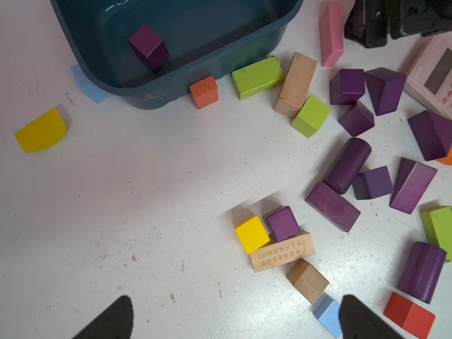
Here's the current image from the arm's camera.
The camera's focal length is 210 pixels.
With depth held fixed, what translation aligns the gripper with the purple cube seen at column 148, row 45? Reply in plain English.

The alignment correction needed for the purple cube seen at column 148, row 45 in the tool frame is 9.7 cm left and 11.3 cm up.

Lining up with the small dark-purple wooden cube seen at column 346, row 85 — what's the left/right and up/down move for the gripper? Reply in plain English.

Aiming the tool tip at the small dark-purple wooden cube seen at column 346, row 85 without moving forward requires 12.8 cm right and 7.5 cm up.

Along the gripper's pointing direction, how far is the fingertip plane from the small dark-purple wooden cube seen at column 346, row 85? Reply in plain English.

The axial distance from the jaws to the small dark-purple wooden cube seen at column 346, row 85 is 21.0 cm.

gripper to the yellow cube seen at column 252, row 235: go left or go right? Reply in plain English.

To bring the tool in line with the yellow cube seen at column 252, row 235, nudge it right.

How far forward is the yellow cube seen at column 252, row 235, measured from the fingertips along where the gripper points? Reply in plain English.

Only counting the approach direction, the yellow cube seen at column 252, row 235 is forward of the fingertip plane by 12.2 cm.

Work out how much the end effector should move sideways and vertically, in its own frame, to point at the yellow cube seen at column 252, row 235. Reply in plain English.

The sideways and vertical offset from the gripper's axis to the yellow cube seen at column 252, row 235 is 1.8 cm right and 5.9 cm down.

